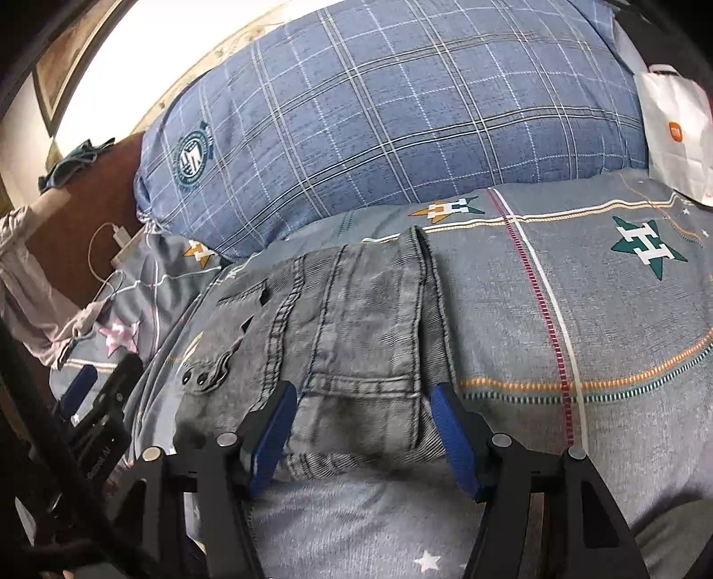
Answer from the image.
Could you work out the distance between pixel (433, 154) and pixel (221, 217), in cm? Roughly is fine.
44

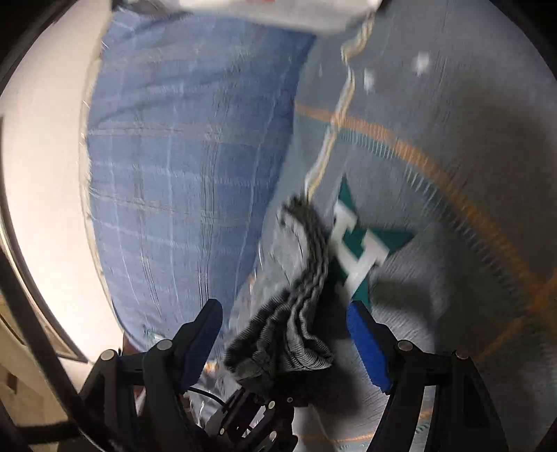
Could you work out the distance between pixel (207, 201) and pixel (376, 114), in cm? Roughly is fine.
31

